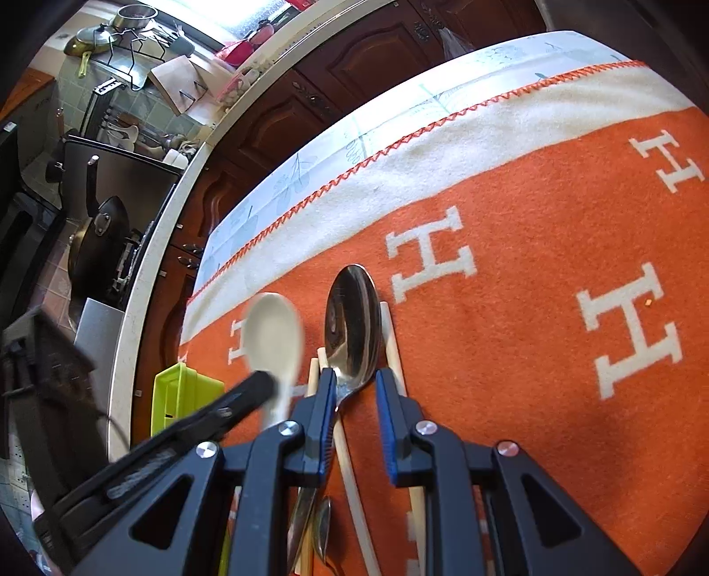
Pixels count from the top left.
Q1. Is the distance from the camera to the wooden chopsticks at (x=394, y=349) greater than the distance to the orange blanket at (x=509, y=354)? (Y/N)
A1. Y

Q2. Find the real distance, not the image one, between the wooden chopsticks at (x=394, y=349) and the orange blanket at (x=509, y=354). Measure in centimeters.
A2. 5.4 cm

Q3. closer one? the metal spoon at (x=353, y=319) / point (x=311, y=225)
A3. The metal spoon at (x=353, y=319)

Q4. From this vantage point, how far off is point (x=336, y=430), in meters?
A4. 0.130 m

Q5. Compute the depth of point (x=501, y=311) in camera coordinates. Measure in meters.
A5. 0.103 m

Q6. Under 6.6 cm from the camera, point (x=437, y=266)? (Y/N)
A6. N

